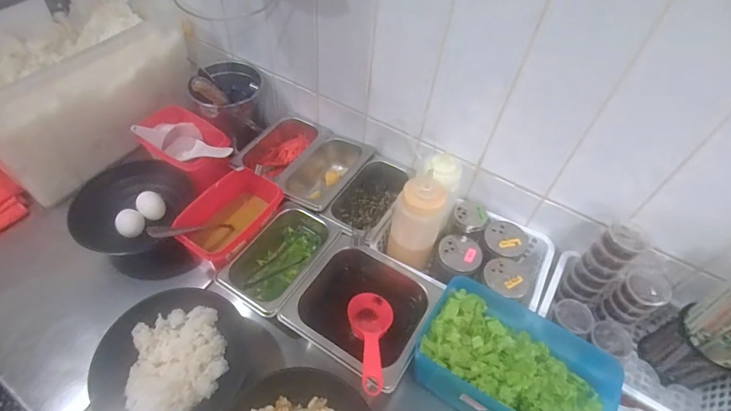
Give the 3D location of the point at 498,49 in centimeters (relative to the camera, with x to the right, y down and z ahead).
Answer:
(16.0, -18.9, 52.0)

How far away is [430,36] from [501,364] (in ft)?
1.391

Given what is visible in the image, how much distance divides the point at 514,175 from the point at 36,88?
2.349 ft

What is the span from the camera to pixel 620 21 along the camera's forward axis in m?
0.437

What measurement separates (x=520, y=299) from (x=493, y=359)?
113 mm

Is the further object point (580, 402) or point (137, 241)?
point (137, 241)

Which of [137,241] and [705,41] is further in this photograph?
[137,241]

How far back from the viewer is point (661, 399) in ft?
1.923

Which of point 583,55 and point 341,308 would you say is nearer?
point 583,55

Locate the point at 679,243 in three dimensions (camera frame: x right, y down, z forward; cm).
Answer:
(39.2, 4.8, 55.1)

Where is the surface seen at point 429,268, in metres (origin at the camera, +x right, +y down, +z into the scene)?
(0.099, 0.100, 0.667)

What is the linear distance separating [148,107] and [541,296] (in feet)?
2.463

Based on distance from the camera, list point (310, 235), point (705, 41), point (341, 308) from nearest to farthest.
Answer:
point (705, 41) → point (341, 308) → point (310, 235)

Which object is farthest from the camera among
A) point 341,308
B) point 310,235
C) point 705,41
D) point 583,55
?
point 310,235

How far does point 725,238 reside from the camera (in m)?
0.517

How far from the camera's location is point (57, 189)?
2.264 ft

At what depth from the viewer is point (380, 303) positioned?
611 millimetres

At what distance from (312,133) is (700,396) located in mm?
708

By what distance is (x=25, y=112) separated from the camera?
0.588 m

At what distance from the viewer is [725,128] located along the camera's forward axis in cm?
44.9

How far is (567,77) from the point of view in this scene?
497 mm

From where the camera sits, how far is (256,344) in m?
0.560

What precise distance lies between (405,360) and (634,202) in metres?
0.353
